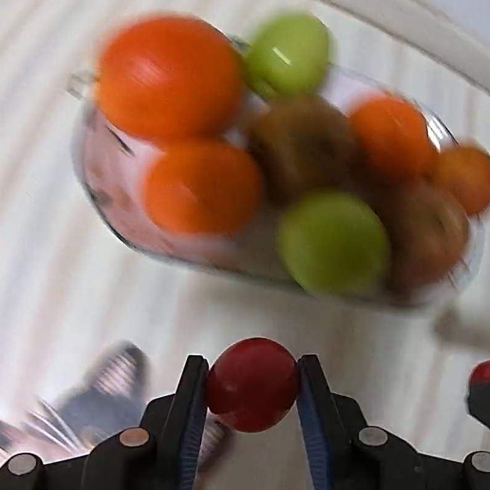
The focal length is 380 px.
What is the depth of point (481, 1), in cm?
22.2
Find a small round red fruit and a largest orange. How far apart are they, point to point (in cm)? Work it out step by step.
Small round red fruit: pixel (251, 383), depth ≈ 10.6 cm
Largest orange: pixel (170, 81), depth ≈ 17.0 cm
Difference across the image ≈ 13.3 cm
Depth difference = 17.0 − 10.6 = 6.4 cm
Distance = √(difference across the image² + depth difference²) = √(13.3² + 6.4²) = 14.8 cm
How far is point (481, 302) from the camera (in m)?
0.28
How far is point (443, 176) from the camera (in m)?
0.23
